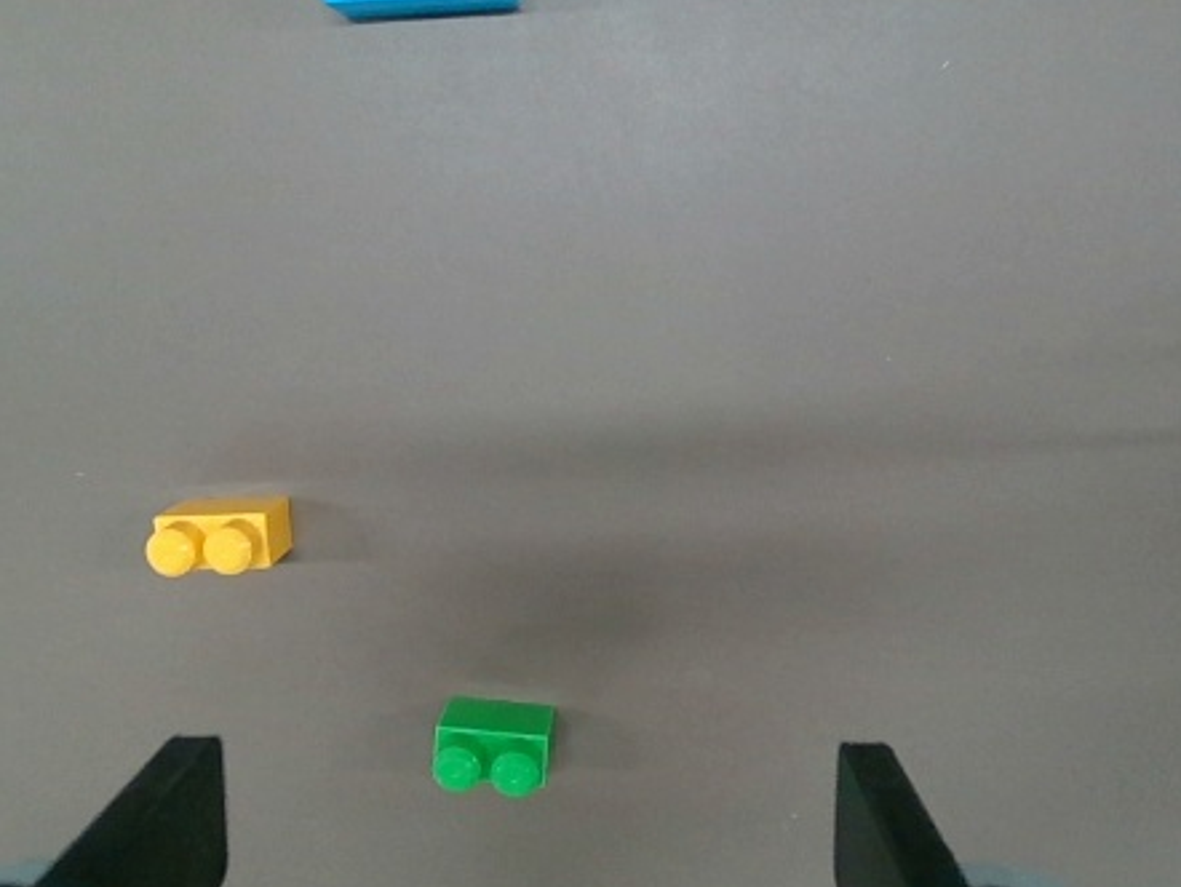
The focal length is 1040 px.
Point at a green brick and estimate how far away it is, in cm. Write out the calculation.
Pixel: (492, 741)
Edges: (432, 742), (552, 753)
Apparent size = sqrt((552 - 432)^2 + (753 - 742)^2) = 121 px
True size ≈ 6.6 cm
Depth = focal length * true size / apparent size = 1040 * 6.6 / 121 = 56.7 cm
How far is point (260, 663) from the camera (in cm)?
60.8
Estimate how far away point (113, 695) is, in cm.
61.5
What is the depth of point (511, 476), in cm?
58.5
